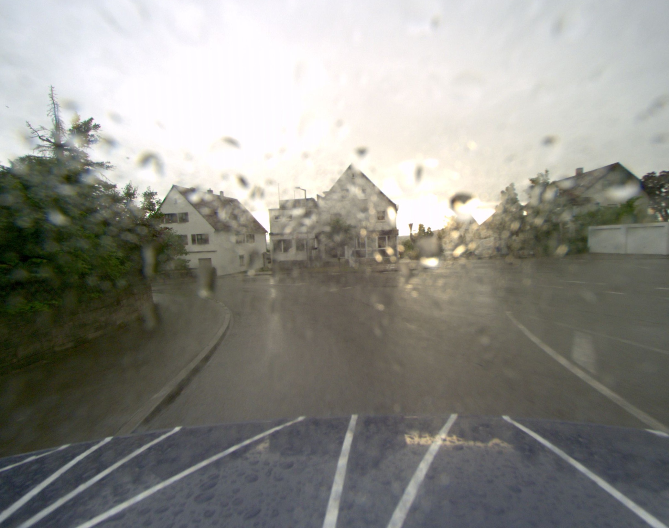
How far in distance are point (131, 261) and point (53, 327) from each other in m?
4.92

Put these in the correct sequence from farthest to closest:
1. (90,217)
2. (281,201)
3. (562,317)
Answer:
(281,201) → (90,217) → (562,317)

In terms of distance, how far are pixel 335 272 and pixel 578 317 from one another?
19.8 metres

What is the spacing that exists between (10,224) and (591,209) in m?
40.1

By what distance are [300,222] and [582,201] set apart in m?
33.7

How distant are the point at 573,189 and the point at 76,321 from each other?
47031mm

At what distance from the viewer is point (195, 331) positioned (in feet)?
26.7

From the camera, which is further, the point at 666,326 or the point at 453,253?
the point at 453,253

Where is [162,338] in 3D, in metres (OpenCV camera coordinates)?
(-4.12, 1.82, 7.44)

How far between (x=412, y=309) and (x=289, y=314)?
398 centimetres

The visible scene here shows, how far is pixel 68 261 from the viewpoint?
649 cm

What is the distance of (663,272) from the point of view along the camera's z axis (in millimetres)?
12538

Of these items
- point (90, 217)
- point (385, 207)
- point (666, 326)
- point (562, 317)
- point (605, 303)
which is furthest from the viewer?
point (385, 207)

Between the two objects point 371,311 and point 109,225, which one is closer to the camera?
point 371,311

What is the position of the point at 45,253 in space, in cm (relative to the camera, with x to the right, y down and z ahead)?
(-570, -21, 630)

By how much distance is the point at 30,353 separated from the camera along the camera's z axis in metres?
5.48

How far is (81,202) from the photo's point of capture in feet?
25.5

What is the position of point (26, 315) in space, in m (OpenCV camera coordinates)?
(-5.37, 0.91, 5.58)

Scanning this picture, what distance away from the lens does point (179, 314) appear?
11.4 m

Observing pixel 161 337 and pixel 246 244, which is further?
pixel 246 244

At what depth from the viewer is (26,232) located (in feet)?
19.6

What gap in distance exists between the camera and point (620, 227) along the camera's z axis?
24190 millimetres

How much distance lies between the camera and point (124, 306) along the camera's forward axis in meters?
8.86
